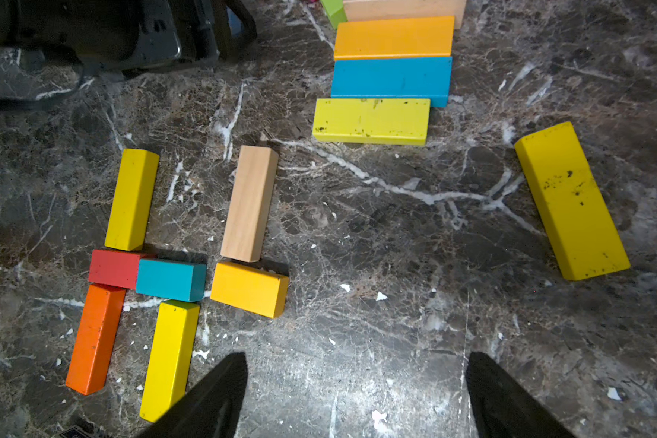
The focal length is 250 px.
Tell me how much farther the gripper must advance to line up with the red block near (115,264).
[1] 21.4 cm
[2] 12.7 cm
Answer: 2
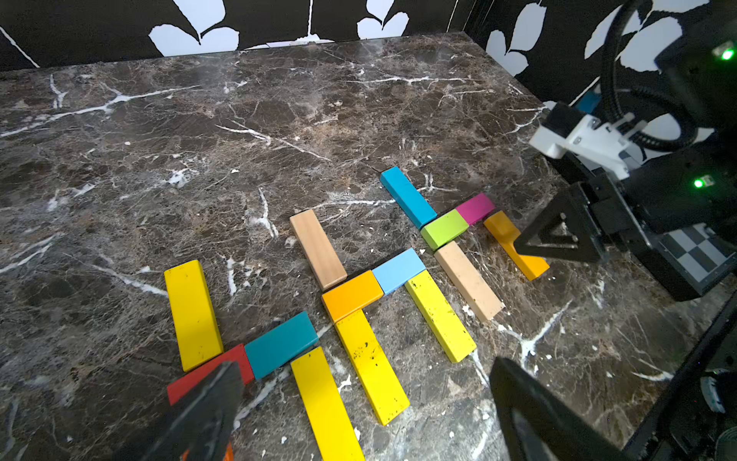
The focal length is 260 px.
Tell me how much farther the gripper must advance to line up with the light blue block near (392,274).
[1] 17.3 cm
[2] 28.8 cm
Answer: 1
